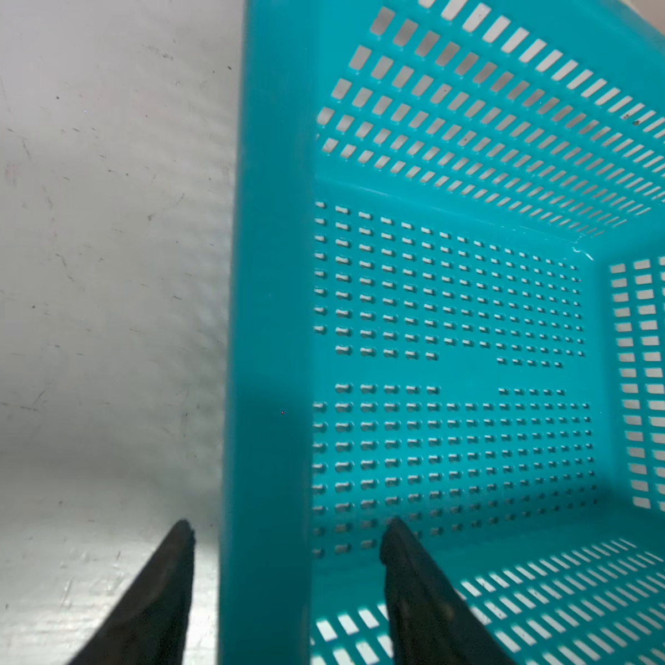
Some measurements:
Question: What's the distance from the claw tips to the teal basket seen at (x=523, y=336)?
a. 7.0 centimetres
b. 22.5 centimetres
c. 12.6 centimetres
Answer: b

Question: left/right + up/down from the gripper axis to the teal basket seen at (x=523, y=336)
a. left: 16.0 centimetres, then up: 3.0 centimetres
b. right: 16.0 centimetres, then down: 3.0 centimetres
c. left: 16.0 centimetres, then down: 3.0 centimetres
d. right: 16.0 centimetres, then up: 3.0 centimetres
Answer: b

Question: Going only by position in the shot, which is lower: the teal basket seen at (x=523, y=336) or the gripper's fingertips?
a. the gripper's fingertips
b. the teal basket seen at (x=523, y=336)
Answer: a

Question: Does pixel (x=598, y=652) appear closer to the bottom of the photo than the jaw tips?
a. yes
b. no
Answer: a

